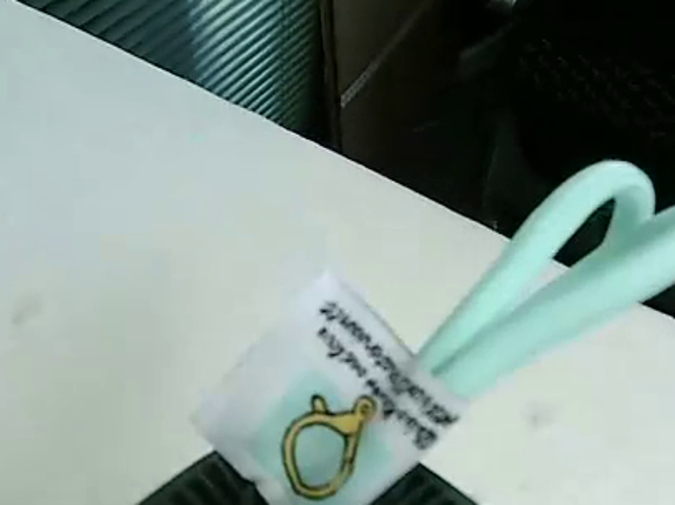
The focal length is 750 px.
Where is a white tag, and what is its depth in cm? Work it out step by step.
Location: (326, 412)
Opposite edges: (255, 482), (398, 339)
Size in the image = √((398 − 255)² + (482 − 339)²) = 202 px
Real size ≈ 3.1 cm
Distance from the camera = focal length × real size / size in the image = 750 × 3.1 / 202 = 11.5 cm
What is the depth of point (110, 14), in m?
0.85
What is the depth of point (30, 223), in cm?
44.7
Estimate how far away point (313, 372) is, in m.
0.12
